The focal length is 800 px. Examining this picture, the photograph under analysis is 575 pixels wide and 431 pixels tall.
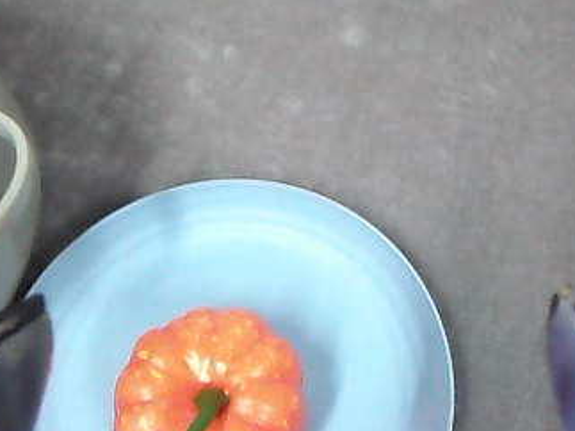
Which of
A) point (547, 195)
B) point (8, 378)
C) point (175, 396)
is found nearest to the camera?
point (8, 378)

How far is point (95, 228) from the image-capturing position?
39.1cm

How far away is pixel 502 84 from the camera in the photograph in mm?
457

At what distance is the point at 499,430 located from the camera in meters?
0.364

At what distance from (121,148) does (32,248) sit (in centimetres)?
7.2

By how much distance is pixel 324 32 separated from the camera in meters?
0.481

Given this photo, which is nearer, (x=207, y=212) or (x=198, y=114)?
(x=207, y=212)

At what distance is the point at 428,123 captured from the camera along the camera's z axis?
44.6 cm

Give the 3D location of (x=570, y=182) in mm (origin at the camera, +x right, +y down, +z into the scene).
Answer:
(150, -18, 423)

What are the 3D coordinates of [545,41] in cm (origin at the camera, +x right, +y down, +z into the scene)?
(15.4, -10.3, 47.1)

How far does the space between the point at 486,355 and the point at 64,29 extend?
311mm

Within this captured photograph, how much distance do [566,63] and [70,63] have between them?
29.3 cm

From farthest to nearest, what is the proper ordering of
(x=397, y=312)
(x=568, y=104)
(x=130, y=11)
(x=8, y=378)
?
1. (x=130, y=11)
2. (x=568, y=104)
3. (x=397, y=312)
4. (x=8, y=378)

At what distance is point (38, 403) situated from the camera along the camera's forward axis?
0.125 m

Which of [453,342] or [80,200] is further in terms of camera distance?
[80,200]

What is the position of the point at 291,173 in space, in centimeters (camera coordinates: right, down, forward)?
(0.2, -2.3, 43.3)

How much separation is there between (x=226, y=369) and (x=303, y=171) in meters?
0.143

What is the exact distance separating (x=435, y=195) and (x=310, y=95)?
94 millimetres

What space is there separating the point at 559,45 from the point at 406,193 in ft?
0.459

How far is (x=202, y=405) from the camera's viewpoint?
1.026 ft

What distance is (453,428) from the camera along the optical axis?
36.5 centimetres

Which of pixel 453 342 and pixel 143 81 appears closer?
pixel 453 342

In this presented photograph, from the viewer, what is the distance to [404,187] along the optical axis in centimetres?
42.6
